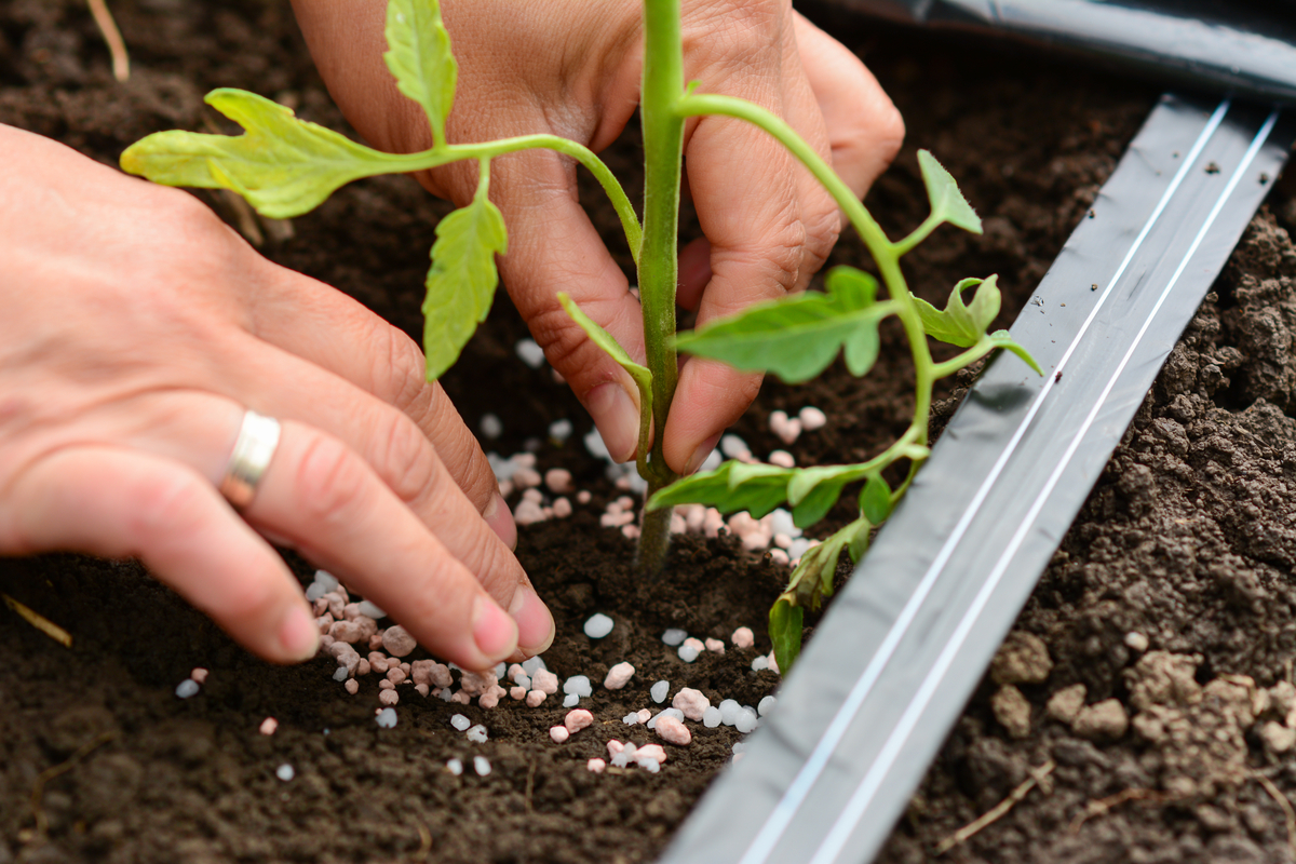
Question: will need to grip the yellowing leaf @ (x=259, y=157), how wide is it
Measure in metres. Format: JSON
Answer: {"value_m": 0.02}

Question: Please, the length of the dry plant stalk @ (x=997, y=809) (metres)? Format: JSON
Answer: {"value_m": 0.03}

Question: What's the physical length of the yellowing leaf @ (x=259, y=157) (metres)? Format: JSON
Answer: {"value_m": 0.05}

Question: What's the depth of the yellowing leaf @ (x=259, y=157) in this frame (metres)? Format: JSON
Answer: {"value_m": 0.24}

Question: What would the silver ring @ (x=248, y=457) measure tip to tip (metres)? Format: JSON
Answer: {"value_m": 0.02}

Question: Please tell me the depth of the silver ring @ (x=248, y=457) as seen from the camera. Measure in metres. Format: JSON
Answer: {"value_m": 0.24}

